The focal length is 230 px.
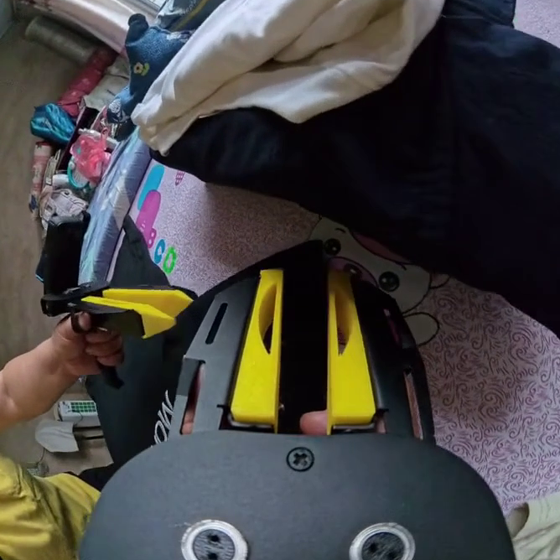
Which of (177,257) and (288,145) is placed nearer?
(288,145)

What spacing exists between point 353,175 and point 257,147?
5.4 centimetres

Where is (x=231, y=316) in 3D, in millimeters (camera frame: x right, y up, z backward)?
(-19, -14, -90)

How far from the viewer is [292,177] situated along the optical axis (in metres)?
0.096

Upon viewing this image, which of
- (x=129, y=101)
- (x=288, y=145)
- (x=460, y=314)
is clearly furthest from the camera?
(x=129, y=101)

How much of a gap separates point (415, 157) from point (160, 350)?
1.240 ft

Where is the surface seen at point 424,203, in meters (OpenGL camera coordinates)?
(0.044, 0.024, -0.062)

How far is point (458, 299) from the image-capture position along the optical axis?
0.125 meters

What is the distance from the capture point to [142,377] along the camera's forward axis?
14.47 inches

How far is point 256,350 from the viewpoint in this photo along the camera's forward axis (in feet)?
0.255

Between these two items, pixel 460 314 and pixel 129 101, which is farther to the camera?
pixel 129 101

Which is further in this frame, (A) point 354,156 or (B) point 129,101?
(B) point 129,101

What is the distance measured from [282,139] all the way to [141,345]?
0.426m

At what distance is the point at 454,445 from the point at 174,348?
0.317 metres

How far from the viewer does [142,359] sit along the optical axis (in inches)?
14.59

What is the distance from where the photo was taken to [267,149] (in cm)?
9.9

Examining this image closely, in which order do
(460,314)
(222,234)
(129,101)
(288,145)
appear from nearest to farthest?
1. (288,145)
2. (460,314)
3. (222,234)
4. (129,101)

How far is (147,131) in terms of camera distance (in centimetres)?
20.7

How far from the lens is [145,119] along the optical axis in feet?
0.634

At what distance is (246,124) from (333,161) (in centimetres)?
6.0

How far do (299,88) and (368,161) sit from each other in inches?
1.64

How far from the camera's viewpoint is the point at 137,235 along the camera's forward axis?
47.4 centimetres

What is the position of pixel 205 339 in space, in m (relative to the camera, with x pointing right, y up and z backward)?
(-0.027, -0.022, -0.082)
